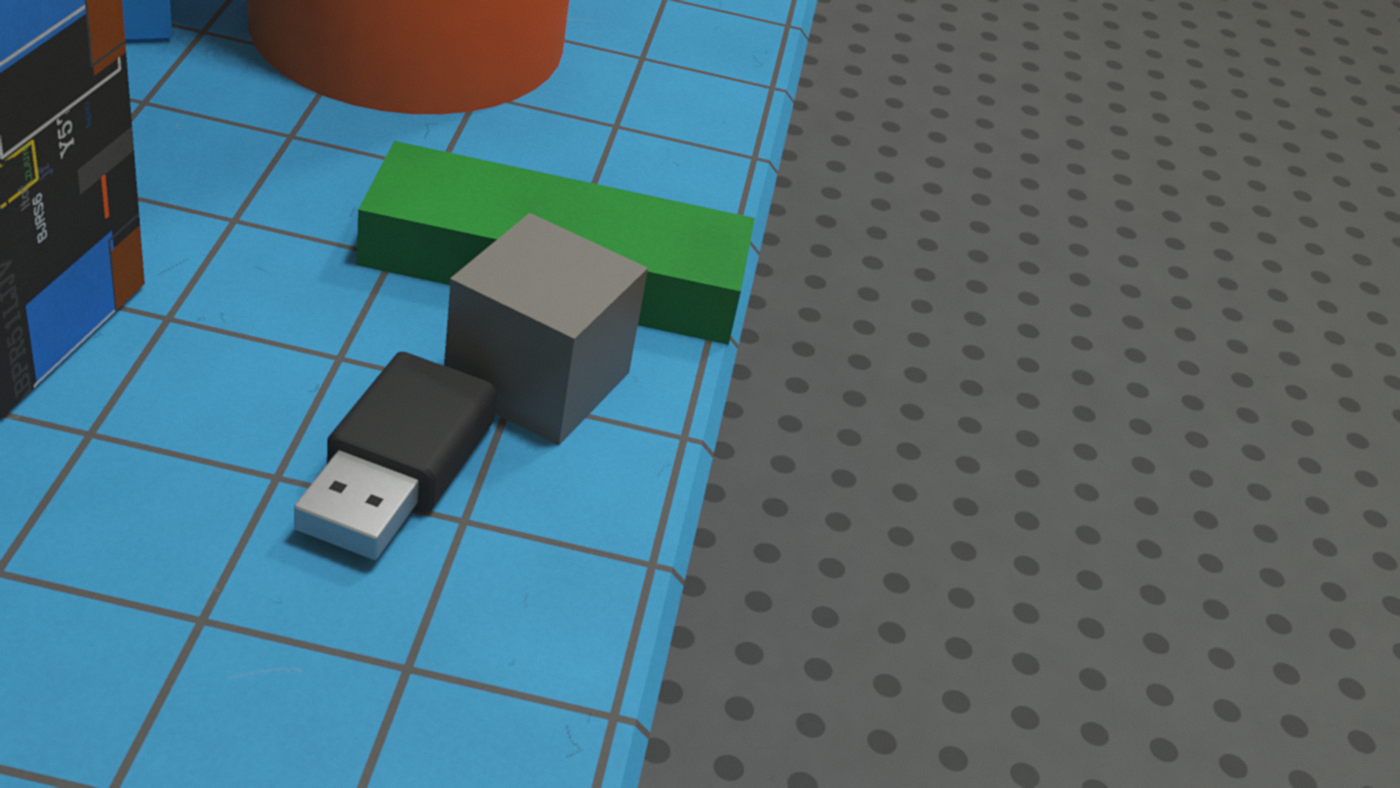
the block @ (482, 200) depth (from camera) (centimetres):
25.7
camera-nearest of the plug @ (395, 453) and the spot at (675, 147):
plug @ (395, 453)
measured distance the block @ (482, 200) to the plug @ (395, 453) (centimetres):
5.7
